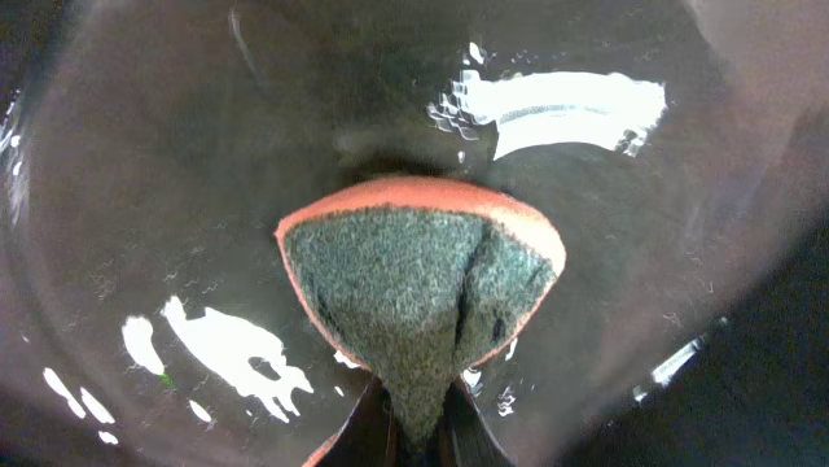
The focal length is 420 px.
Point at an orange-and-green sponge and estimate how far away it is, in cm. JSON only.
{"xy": [415, 299], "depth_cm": 7.6}
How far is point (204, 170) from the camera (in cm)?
10.1
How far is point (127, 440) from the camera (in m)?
0.12
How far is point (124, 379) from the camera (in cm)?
11.9
